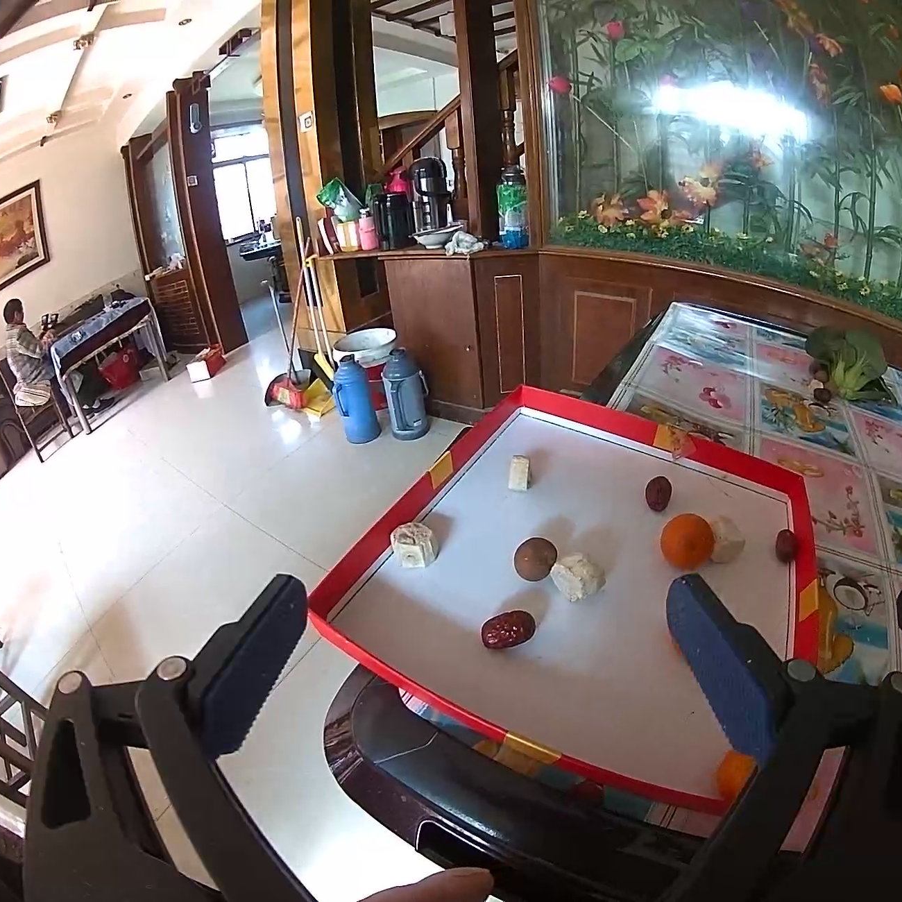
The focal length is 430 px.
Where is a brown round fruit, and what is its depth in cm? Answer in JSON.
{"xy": [533, 558], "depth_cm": 23.1}
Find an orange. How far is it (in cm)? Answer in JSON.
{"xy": [688, 537], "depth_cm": 22.9}
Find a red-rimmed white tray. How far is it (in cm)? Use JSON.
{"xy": [599, 696], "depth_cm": 18.3}
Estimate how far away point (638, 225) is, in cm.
121.1
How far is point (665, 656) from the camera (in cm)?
19.6
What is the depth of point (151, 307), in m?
2.406
